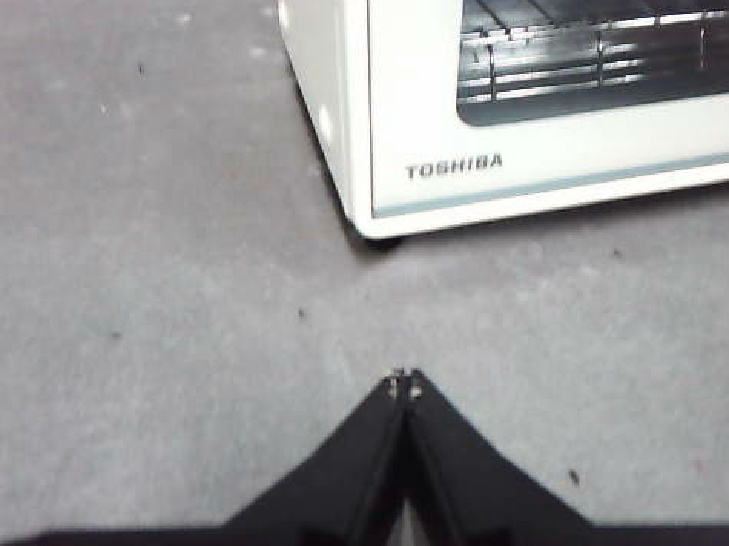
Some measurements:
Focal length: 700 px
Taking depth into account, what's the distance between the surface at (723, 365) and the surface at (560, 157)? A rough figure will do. Around 10 centimeters
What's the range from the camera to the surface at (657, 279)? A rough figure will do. Around 30 centimeters
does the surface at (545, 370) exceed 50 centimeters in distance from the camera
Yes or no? No
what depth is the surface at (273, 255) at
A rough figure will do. Around 32 centimeters
